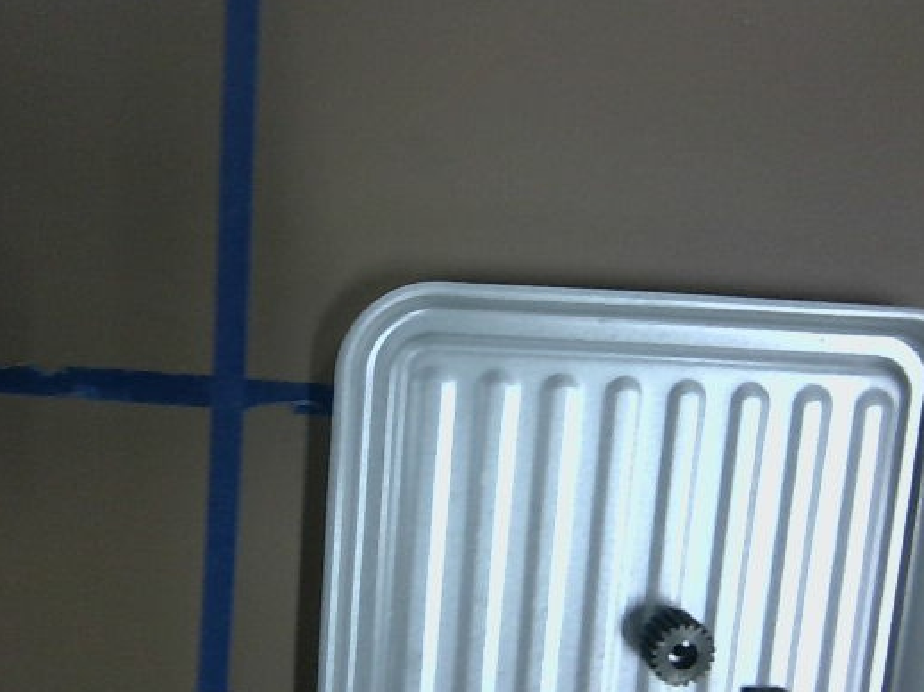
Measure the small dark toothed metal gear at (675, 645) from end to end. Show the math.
Physical size ~ 2.0 cm
Edge pixels: (653, 668), (699, 623)
Size in the image = sqrt((699 - 653)**2 + (668 - 623)**2) = 64 px
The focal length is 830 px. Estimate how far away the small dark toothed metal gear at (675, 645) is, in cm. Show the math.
Distance = focal length * physical size / size in the image = 830 * 2.0 / 64 = 25.9 cm
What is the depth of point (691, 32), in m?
0.250
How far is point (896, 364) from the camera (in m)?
0.263
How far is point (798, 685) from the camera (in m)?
0.276
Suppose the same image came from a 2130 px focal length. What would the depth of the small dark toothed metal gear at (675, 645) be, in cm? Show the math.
Distance = focal length * physical size / size in the image = 2130 * 2.0 / 64 = 66.6 cm
